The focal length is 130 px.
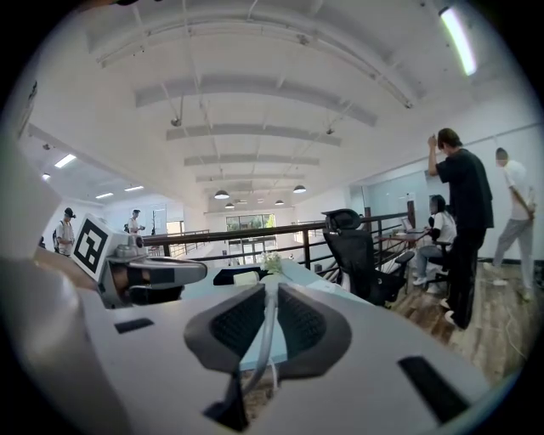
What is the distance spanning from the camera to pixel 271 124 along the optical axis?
3.14 meters

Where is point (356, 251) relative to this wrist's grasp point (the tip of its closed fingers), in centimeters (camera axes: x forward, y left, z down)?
(66.4, -56.8, 17.4)

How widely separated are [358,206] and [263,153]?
4.33 m

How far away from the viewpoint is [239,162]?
4.55m

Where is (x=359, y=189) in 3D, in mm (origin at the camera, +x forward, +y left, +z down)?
(4784, -3605, -1254)

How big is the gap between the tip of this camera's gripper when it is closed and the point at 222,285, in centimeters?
63.7

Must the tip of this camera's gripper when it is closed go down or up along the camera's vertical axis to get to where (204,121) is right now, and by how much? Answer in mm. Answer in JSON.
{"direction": "up", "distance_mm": 2516}

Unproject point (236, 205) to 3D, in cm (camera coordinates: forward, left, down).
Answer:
(648.7, 193.3, -69.6)

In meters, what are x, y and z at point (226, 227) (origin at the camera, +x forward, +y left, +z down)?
(6.287, 2.412, 0.444)

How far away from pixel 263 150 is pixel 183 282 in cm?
498.8

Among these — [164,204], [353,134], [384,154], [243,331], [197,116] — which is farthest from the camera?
[164,204]

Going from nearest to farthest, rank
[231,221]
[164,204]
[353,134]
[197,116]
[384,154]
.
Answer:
[197,116], [384,154], [353,134], [164,204], [231,221]

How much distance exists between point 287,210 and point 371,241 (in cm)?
606.9

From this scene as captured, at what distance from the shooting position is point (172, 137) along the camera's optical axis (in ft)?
8.57

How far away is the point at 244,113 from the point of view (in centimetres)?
258.6

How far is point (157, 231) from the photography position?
4214 mm

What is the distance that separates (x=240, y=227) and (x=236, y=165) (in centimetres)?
302.9

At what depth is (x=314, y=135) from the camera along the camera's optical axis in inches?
144.89

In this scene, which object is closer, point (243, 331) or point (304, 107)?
point (243, 331)

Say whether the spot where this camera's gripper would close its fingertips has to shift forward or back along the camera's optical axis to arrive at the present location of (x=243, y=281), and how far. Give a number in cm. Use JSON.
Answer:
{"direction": "forward", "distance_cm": 45.0}

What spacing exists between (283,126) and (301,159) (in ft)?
6.55

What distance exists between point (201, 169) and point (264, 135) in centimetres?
299.4

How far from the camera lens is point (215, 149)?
148.02 inches

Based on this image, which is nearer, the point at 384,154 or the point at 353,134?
the point at 384,154

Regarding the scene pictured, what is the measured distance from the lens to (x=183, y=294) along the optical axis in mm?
496

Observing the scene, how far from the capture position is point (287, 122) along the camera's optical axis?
308.3cm

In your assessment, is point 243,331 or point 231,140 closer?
point 243,331
